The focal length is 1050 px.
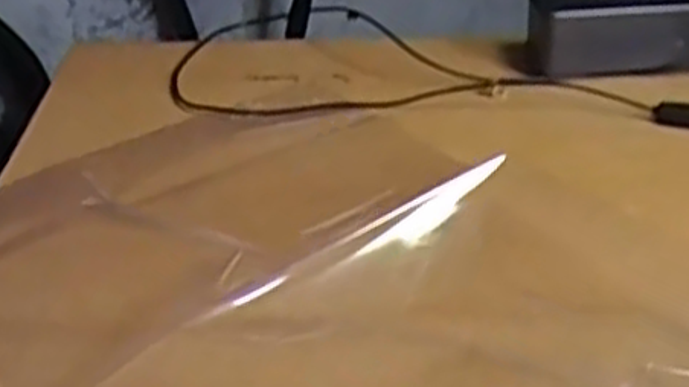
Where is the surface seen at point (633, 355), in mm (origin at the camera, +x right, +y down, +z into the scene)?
(138, 78, 494)

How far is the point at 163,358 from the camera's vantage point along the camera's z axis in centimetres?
49.4

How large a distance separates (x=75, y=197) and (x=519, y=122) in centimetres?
27.7

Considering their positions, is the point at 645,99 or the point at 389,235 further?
the point at 645,99

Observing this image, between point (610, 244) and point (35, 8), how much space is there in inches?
37.95

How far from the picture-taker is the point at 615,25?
721mm

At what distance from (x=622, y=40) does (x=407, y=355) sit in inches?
13.40

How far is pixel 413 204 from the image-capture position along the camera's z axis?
0.563 metres

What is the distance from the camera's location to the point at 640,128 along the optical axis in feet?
2.192

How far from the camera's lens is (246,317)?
19.70 inches

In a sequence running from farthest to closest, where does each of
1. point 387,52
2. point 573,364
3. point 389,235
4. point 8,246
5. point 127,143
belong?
1. point 387,52
2. point 127,143
3. point 8,246
4. point 389,235
5. point 573,364

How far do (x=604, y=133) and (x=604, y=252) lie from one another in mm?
133

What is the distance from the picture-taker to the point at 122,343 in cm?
51.5

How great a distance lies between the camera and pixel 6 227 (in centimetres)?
61.0

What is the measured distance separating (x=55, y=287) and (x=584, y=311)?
0.276 m

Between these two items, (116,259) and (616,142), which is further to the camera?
(616,142)

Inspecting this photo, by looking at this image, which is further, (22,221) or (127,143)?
(127,143)

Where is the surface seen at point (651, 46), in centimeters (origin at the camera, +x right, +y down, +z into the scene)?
(21.5, -10.3, 72.4)

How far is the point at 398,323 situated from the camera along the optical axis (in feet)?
1.643

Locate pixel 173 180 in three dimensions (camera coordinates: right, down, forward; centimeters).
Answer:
(-10.4, -0.8, 64.3)

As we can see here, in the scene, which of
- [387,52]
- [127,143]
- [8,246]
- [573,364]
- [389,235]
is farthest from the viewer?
[387,52]

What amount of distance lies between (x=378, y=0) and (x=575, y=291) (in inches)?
33.54

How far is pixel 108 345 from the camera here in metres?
0.518
